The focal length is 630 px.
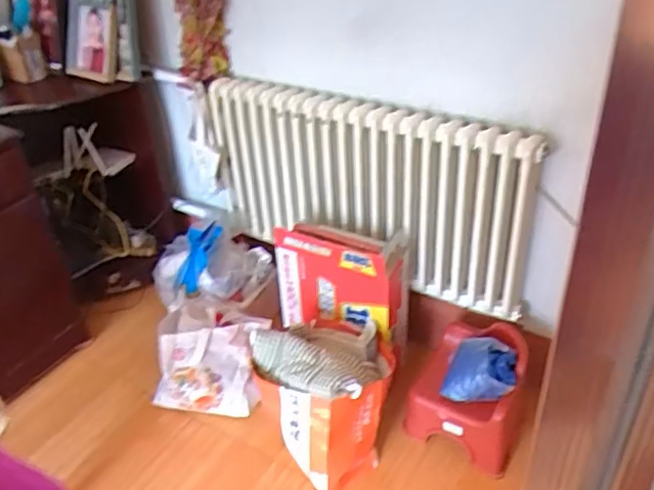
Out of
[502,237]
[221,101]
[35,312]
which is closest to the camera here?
[502,237]

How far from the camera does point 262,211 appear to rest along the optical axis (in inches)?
77.91

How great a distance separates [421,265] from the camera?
1.820 metres

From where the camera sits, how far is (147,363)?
6.818 feet

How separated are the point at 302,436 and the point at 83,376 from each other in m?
0.894

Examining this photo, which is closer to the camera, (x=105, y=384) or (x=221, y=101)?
(x=221, y=101)

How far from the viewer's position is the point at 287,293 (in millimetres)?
1842

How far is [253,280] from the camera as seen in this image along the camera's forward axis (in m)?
2.025

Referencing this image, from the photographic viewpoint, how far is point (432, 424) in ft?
5.504

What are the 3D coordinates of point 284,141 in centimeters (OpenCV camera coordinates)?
(-12.4, -29.7, 182.1)

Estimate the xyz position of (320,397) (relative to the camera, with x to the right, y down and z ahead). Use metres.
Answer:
(-0.014, 0.354, 1.473)

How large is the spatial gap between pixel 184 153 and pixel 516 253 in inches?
41.06

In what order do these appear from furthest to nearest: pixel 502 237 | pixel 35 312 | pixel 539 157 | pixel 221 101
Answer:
pixel 35 312, pixel 221 101, pixel 502 237, pixel 539 157

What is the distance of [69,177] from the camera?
6.709ft

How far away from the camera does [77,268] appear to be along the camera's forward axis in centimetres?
211.4

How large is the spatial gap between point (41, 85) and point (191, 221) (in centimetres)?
64.1

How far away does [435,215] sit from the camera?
169.0 centimetres

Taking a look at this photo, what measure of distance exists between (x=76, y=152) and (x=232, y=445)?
1.070m

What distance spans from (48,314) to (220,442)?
718mm

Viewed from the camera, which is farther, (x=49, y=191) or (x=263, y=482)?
(x=49, y=191)

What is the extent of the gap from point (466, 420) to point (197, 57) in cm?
120.8

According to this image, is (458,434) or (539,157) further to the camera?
(458,434)

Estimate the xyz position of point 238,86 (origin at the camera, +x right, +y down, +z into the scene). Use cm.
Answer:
(-24.0, -43.3, 173.1)
